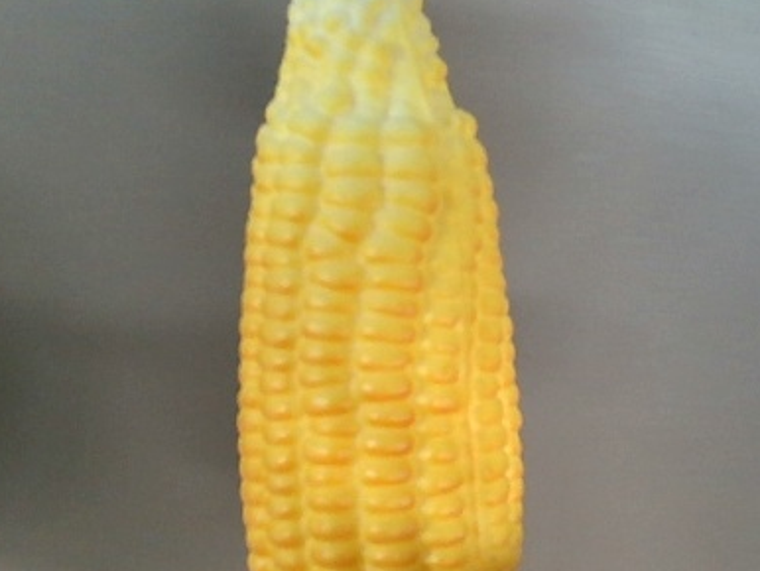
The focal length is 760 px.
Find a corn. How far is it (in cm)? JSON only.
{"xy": [379, 418], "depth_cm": 10.1}
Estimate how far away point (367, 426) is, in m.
0.10
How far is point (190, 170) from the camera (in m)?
0.27
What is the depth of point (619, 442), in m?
0.28
